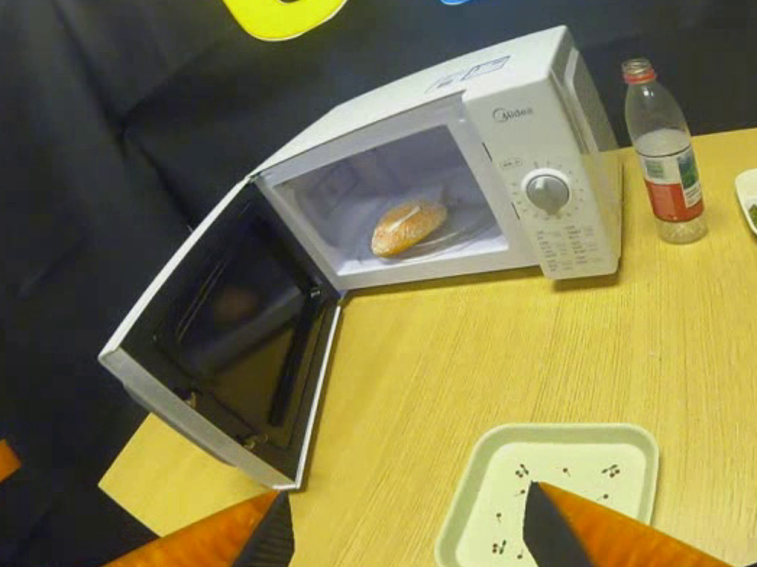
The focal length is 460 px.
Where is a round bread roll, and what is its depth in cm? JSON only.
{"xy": [408, 226], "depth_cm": 56.6}
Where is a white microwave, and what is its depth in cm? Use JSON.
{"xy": [552, 143], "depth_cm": 35.2}
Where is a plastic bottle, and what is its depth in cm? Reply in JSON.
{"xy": [663, 154], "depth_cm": 36.4}
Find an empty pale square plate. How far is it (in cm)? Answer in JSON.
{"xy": [502, 498], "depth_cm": 30.6}
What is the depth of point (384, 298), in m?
0.616
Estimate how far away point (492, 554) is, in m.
0.272
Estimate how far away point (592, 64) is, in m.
0.649
